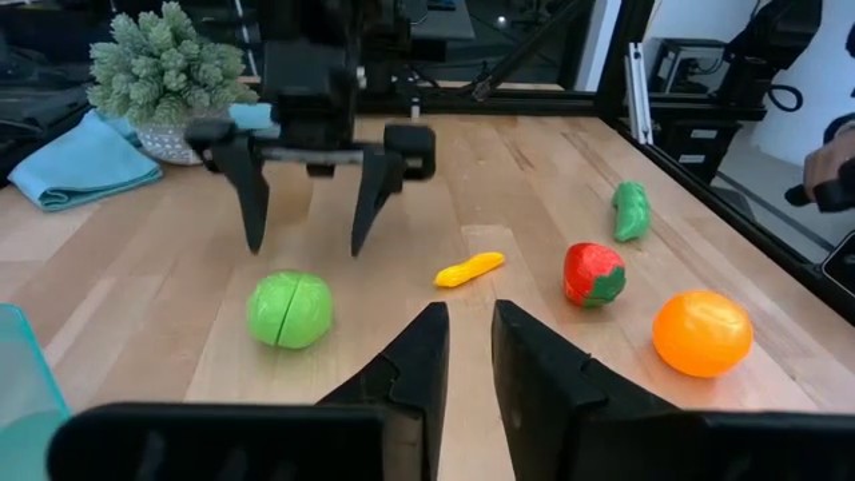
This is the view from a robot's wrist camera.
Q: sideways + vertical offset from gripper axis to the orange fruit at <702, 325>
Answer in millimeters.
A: Move the gripper 151 millimeters right and 78 millimeters down.
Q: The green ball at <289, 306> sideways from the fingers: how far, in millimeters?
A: It's 96 millimeters left.
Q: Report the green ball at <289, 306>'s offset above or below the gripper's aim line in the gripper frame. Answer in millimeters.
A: The up/down offset of the green ball at <289, 306> from the tool axis, in the gripper's frame, is 67 millimeters down.
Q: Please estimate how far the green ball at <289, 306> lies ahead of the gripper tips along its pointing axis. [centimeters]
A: 13.3 centimeters from the fingertips.
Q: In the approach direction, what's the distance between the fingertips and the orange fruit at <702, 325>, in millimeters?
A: I'd say 129 millimeters.
